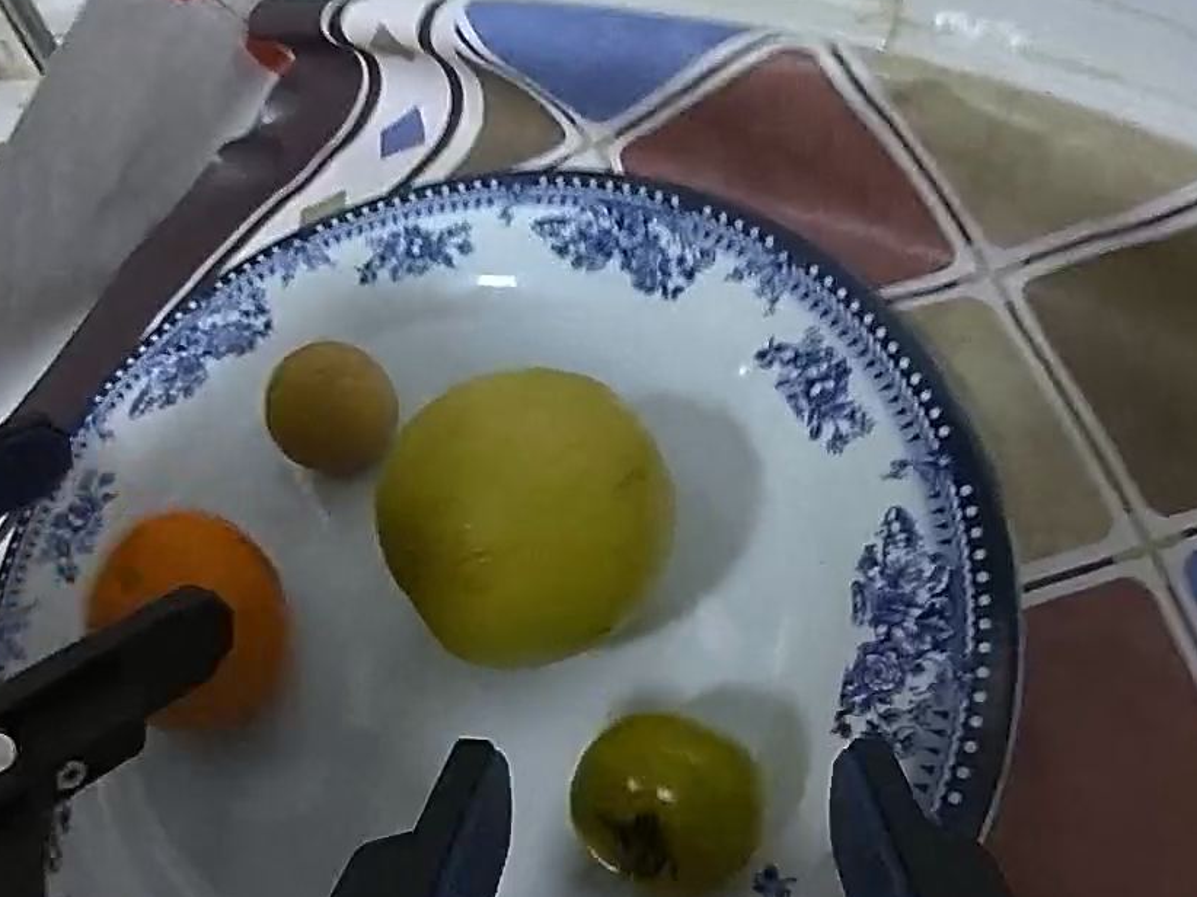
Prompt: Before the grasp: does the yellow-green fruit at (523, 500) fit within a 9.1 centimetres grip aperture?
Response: yes

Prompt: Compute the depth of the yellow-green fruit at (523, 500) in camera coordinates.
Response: about 13.3 centimetres

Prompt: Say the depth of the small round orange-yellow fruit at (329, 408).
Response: about 17.6 centimetres

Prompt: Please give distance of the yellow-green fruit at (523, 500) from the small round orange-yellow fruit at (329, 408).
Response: about 6.8 centimetres

